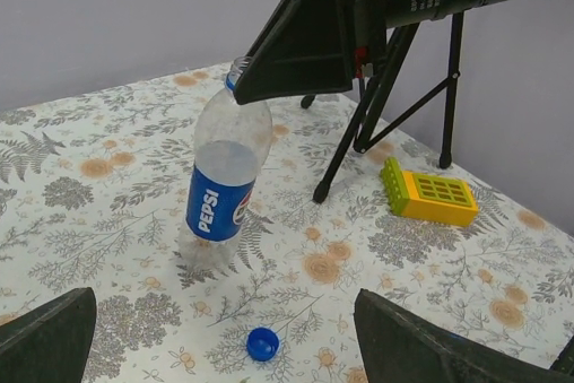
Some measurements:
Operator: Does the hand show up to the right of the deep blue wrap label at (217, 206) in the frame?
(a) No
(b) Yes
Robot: b
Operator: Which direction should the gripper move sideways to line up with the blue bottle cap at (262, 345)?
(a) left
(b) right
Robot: b
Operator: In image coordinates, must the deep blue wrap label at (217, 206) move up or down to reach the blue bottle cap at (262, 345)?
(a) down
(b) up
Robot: a
